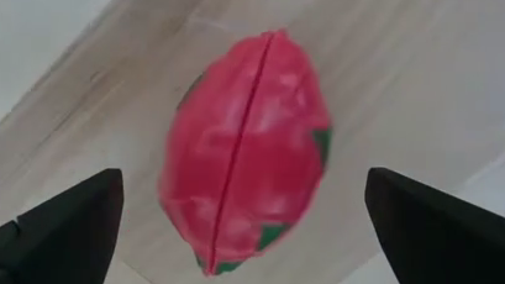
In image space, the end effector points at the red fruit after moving up.
